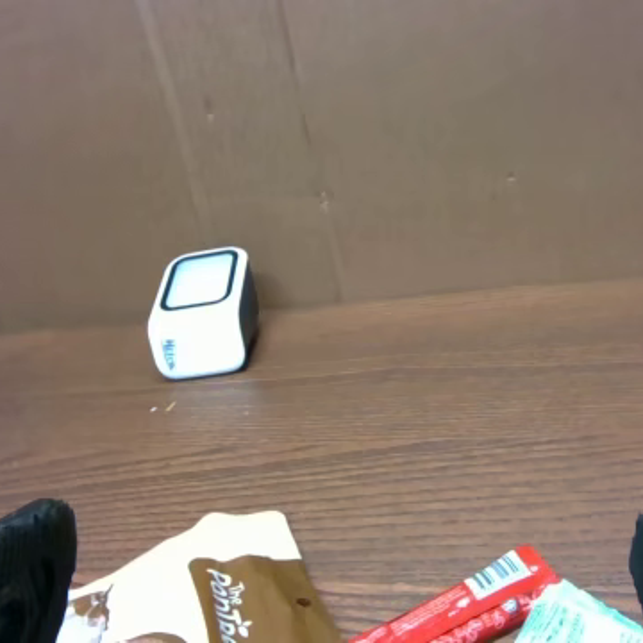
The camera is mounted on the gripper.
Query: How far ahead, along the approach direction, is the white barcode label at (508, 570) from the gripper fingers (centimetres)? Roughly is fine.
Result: Still 14 centimetres.
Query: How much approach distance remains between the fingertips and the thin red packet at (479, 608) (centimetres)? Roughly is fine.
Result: Approx. 12 centimetres.
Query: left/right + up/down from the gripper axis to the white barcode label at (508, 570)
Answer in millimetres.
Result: It's 75 millimetres to the right and 165 millimetres down in the gripper's frame.
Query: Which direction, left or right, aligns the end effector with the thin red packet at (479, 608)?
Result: Right, that's it.
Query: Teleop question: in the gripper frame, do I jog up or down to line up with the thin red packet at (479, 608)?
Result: In the gripper's frame, the vertical direction toward the thin red packet at (479, 608) is down.
